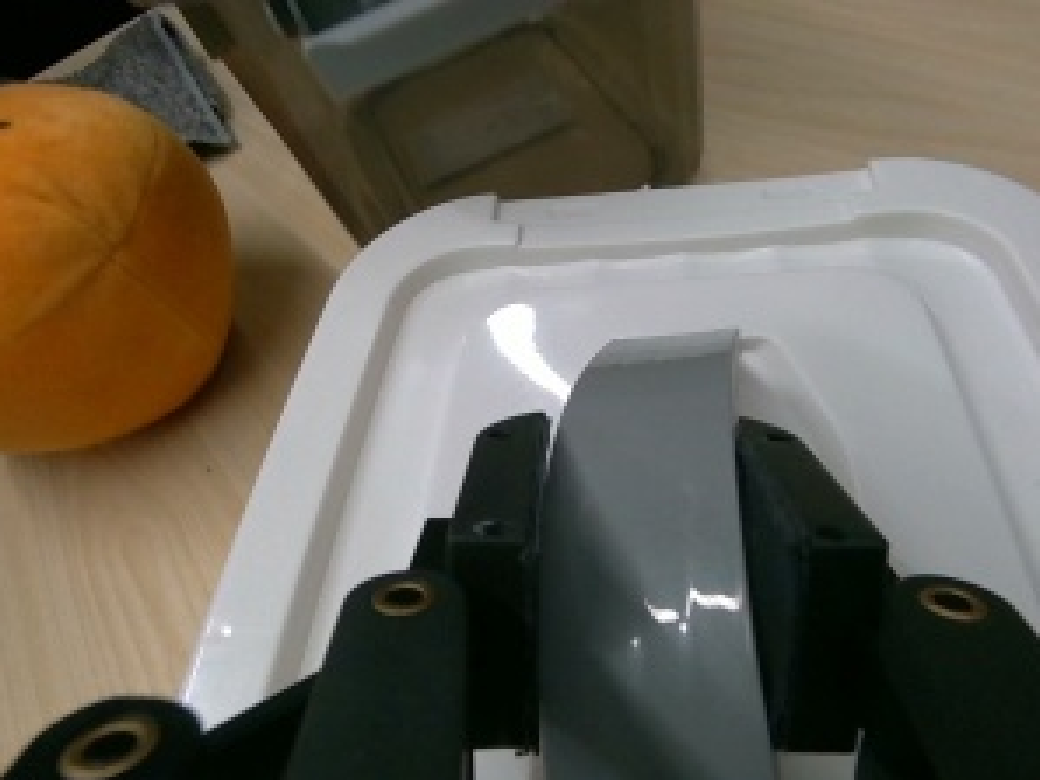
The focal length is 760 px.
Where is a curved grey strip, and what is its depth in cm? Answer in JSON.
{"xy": [656, 750], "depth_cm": 7.2}
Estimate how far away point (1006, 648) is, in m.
0.061
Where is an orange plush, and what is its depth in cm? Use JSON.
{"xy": [22, 239], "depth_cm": 19.8}
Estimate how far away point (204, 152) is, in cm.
40.8
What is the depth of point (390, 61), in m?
0.173
